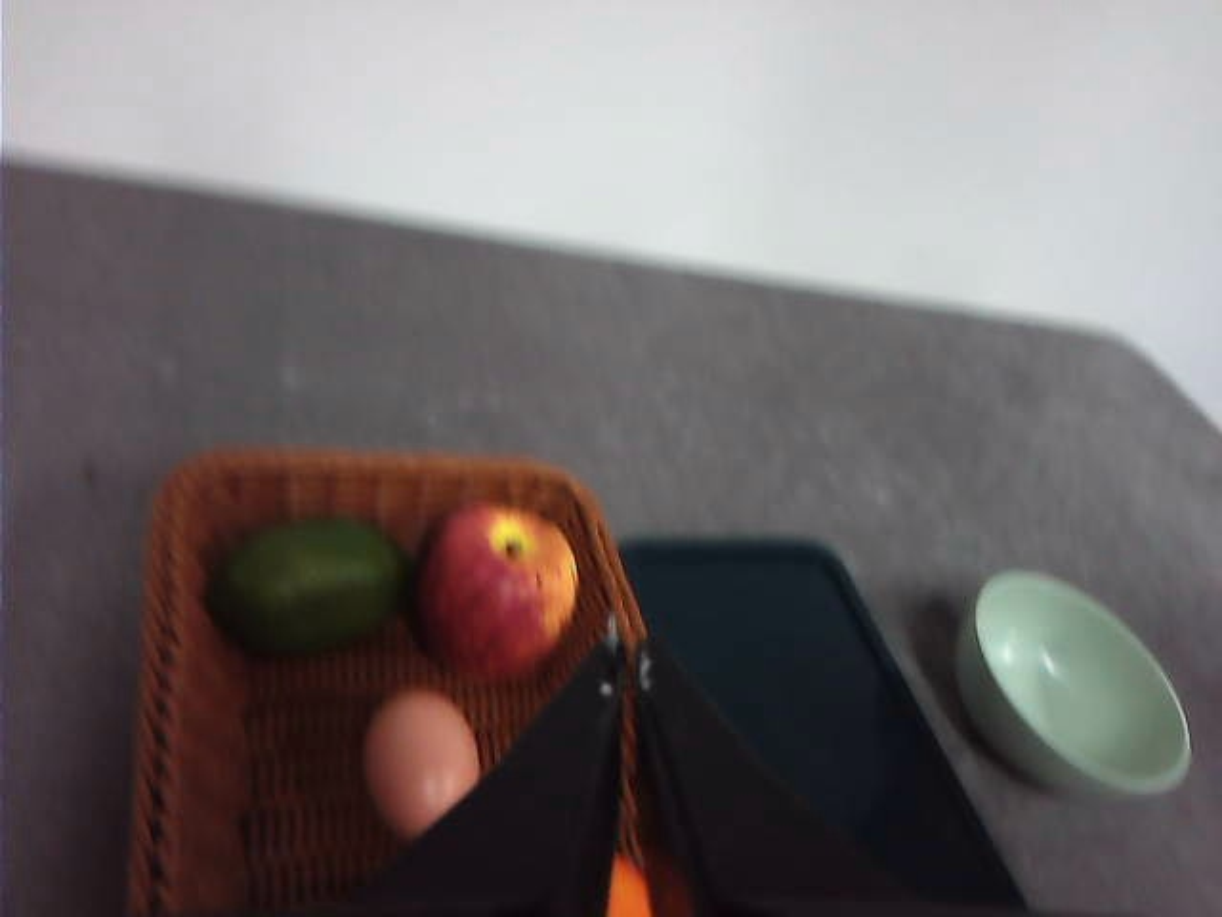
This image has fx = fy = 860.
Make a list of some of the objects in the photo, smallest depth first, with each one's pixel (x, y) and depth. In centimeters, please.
- pink egg: [421, 751]; 33.1 cm
- brown tray: [249, 791]; 33.6 cm
- green avocado: [312, 585]; 35.2 cm
- red apple: [497, 595]; 36.4 cm
- black tray: [781, 639]; 50.6 cm
- light green bowl: [1056, 684]; 57.6 cm

